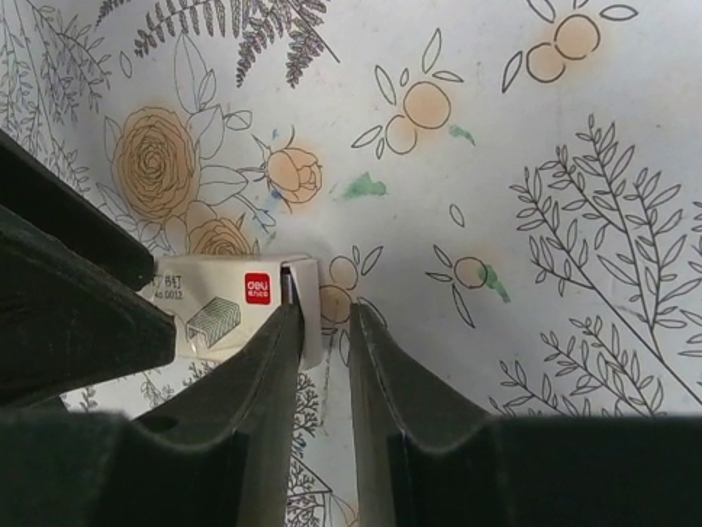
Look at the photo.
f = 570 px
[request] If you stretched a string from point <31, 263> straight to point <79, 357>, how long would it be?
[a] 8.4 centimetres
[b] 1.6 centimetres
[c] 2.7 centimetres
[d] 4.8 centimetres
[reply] [c] 2.7 centimetres
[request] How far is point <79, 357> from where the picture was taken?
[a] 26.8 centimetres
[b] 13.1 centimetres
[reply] [b] 13.1 centimetres
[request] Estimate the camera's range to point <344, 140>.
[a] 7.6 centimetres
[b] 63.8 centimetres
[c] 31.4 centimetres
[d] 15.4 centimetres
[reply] [d] 15.4 centimetres
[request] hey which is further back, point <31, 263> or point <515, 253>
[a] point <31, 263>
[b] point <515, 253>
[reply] [b] point <515, 253>
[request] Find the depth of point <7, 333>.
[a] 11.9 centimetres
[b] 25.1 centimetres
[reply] [a] 11.9 centimetres
